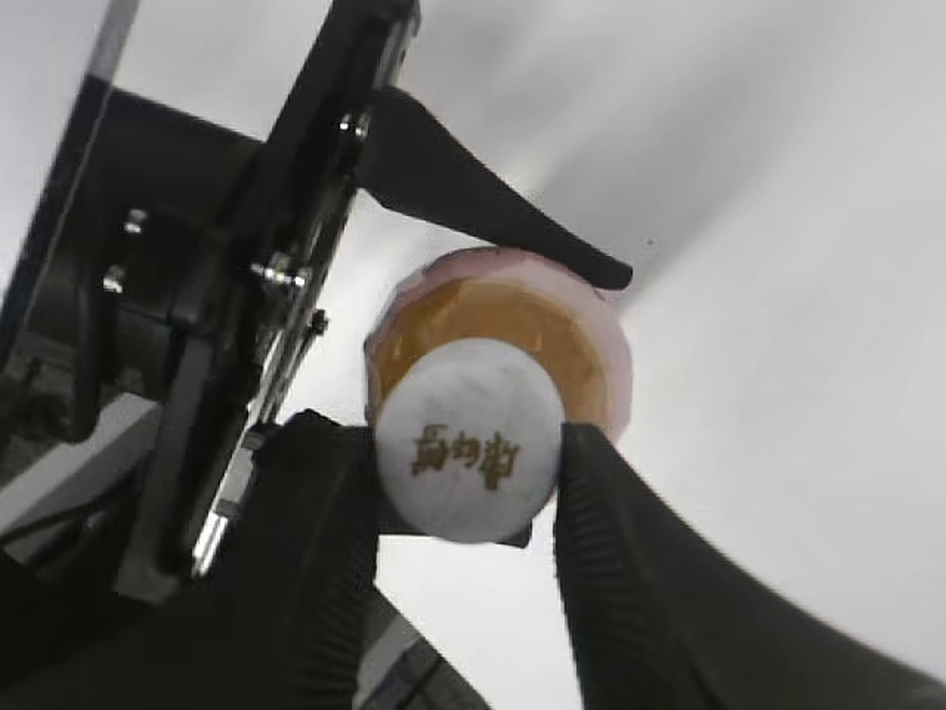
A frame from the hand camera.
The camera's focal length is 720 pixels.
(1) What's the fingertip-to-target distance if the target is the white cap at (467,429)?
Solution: 0.016 meters
